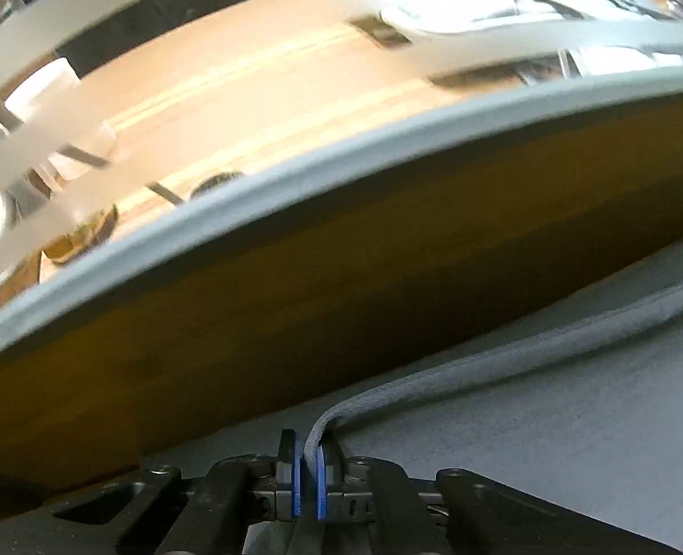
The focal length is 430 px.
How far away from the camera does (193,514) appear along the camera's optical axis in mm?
67

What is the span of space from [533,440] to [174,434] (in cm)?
14.6

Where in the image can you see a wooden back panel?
(311, 293)

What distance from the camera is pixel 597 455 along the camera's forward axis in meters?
0.137

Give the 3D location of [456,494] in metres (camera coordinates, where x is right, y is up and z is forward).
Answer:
(0.025, -0.044, 0.079)

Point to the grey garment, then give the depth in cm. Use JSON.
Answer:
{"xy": [568, 453], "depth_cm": 14.0}

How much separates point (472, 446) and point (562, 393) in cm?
4.4

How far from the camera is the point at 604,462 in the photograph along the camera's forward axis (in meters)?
0.135

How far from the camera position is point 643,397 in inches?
5.63

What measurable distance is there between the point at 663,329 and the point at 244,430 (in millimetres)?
195

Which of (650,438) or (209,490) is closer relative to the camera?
(209,490)

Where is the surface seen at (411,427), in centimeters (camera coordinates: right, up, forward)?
(2.7, -5.5, 15.1)

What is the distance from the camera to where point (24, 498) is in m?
0.158

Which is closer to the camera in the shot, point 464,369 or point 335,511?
point 335,511

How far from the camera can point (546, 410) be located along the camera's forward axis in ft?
0.484

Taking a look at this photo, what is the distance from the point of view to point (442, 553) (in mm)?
58

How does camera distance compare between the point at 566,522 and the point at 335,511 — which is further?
the point at 335,511

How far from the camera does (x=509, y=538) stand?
6.0 cm
